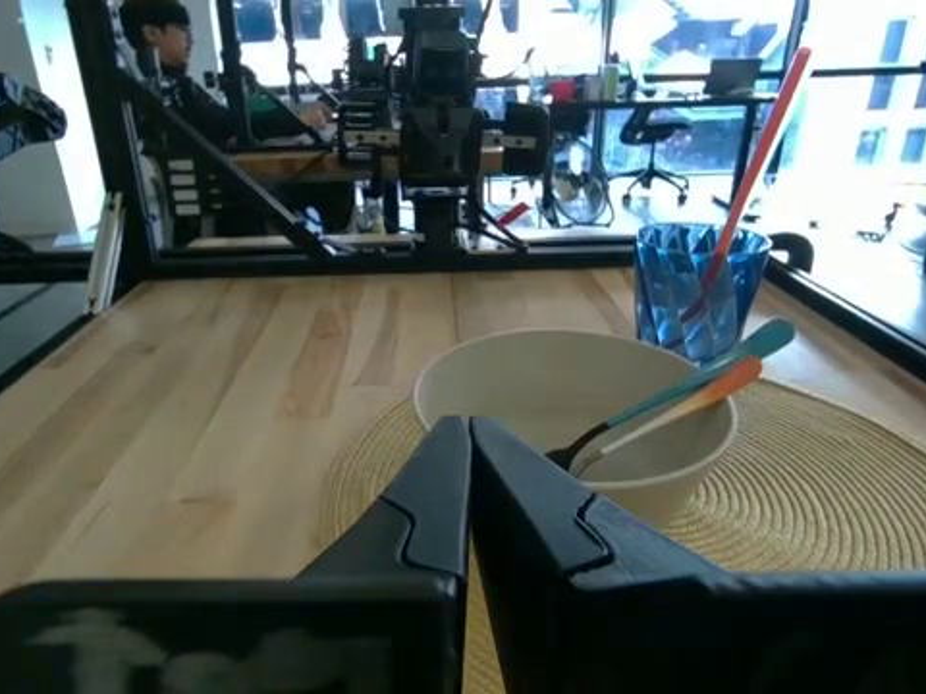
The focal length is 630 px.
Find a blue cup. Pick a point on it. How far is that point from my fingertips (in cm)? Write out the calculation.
Where the fingertips would meet: pixel (479, 451), depth ≈ 10.9 cm
Blue cup: pixel (689, 319), depth ≈ 42.4 cm
Forward = object depth - fingertip depth = 42.4 - 10.9 = 31.5 cm
Right of the fingertips ≈ 17.3 cm
Down from the fingertips ≈ -3.6 cm
Distance = √(forward² + right² + down²) = √(31.5² + 17.3² + (-3.6)²) = 36.1 cm
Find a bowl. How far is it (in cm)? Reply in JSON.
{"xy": [544, 378], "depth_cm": 41.7}
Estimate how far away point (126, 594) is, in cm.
3.5
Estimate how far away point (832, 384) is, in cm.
47.2
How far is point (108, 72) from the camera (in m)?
0.66
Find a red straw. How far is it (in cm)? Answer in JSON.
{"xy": [797, 74], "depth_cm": 29.2}
